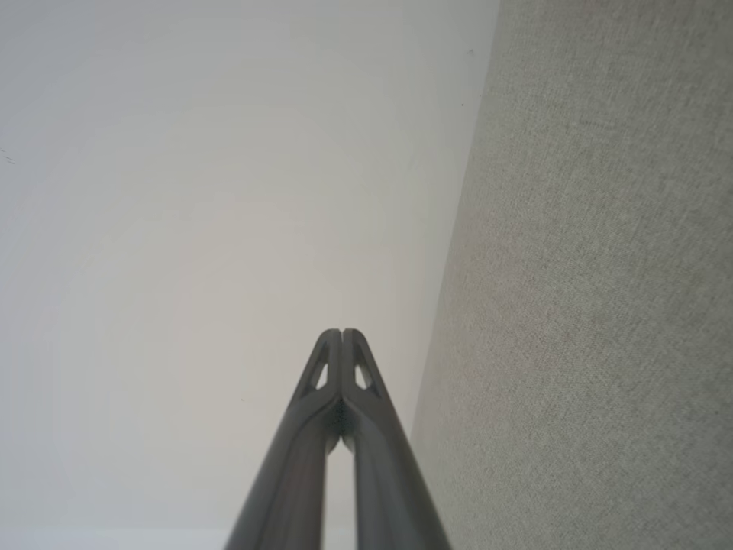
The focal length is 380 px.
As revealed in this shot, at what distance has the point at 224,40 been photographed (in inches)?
16.92

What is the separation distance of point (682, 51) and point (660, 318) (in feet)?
0.31

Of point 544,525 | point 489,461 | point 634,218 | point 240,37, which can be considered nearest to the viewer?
point 634,218

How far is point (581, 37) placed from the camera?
0.625 feet

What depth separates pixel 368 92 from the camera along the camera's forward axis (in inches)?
18.50

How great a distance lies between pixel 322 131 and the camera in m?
0.47

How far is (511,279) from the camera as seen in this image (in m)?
0.24

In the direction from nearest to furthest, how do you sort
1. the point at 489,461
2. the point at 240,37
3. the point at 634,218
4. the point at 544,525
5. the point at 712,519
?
the point at 712,519 < the point at 634,218 < the point at 544,525 < the point at 489,461 < the point at 240,37

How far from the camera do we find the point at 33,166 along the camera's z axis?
1.438ft

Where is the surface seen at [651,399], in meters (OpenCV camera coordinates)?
(0.108, 0.047, 0.144)

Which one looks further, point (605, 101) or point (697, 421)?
point (605, 101)

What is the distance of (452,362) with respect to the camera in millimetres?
330

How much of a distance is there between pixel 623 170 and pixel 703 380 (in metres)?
0.09

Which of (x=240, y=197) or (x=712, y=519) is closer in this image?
(x=712, y=519)

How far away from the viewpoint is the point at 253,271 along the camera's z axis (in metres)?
0.53

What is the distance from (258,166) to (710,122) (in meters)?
0.44

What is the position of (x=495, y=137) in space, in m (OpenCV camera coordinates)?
(0.088, -0.094, 0.272)

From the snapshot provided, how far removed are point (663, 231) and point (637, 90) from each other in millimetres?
58

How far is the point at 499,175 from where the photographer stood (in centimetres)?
26.3

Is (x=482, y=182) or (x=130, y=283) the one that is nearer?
(x=482, y=182)

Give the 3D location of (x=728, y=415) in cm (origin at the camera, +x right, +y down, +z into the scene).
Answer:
(11.4, 4.4, 11.8)

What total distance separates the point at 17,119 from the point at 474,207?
1.730ft

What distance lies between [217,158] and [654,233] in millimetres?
456
